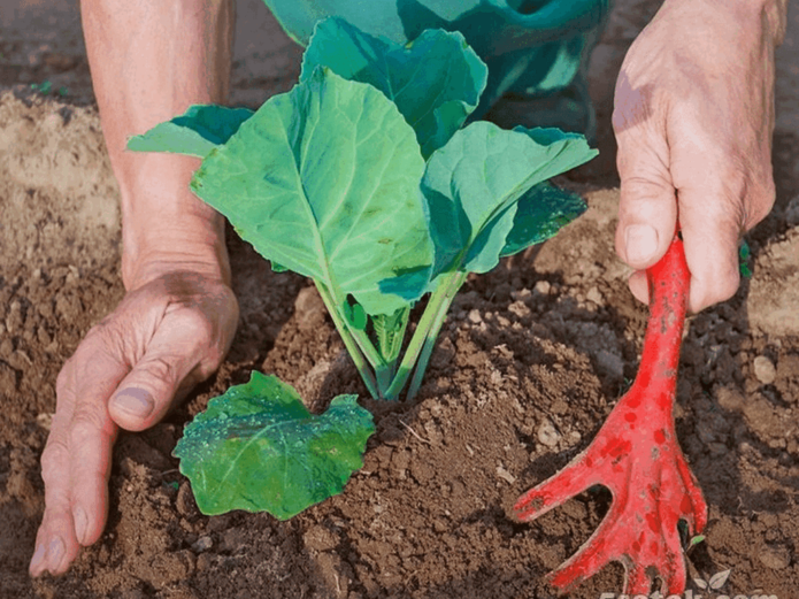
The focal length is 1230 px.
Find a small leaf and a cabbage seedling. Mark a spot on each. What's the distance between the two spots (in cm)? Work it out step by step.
Small leaf: pixel (270, 450), depth ~ 67.1 cm
Cabbage seedling: pixel (366, 219), depth ~ 66.3 cm
Gap across the image ~ 13.6 cm
Depth gap = 67.1 - 66.3 = 0.8 cm
Distance = sqrt(gap across the image**2 + depth gap**2) = sqrt(13.6**2 + 0.8**2) = 13.6 cm
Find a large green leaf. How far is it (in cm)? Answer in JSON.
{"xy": [328, 190], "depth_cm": 64.8}
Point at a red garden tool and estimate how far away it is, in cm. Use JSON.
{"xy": [638, 459], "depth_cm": 71.1}
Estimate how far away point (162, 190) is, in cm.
90.9
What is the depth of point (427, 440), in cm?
72.8
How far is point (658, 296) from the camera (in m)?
0.72
